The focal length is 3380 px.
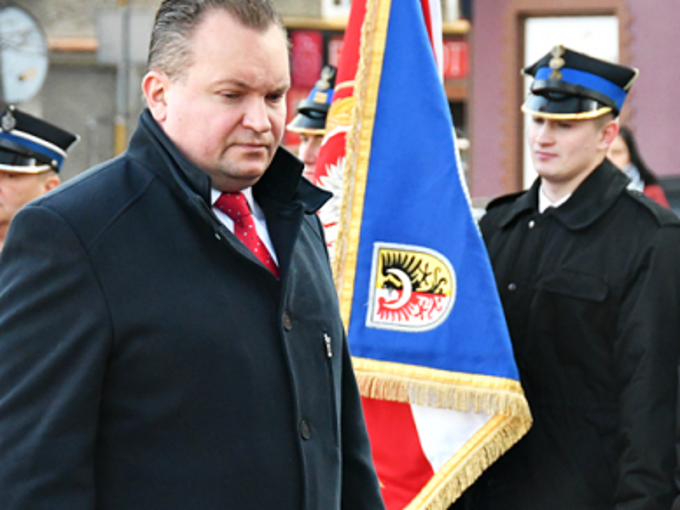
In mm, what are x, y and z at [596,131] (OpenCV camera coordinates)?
(798, -383, 10525)

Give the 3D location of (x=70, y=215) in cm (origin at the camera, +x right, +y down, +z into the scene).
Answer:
(-48, -7, 596)

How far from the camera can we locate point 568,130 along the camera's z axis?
10468 mm

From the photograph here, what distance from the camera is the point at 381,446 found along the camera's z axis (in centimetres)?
1065

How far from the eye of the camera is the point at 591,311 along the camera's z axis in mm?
10018

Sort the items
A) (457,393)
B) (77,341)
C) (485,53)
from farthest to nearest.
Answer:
1. (485,53)
2. (457,393)
3. (77,341)

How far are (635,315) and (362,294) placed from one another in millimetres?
1094

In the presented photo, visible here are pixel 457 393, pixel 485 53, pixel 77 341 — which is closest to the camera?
pixel 77 341

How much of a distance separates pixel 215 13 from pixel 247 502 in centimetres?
88

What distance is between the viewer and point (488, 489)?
10461 millimetres

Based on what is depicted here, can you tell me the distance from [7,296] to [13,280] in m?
0.03

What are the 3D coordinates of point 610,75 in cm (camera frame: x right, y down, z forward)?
(85, -56, 1059)

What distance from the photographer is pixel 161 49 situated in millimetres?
6180

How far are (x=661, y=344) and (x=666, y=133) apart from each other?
81.7ft

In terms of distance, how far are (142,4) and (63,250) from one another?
48.4 meters

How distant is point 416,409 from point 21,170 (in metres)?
2.24

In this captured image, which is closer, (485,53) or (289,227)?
(289,227)

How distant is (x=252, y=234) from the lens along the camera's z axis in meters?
6.42

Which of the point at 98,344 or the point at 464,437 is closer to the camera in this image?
the point at 98,344

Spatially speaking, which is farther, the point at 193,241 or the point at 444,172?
the point at 444,172

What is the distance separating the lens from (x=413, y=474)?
1047cm

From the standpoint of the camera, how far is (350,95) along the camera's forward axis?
11.7 metres

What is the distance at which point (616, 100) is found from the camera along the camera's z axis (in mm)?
10527
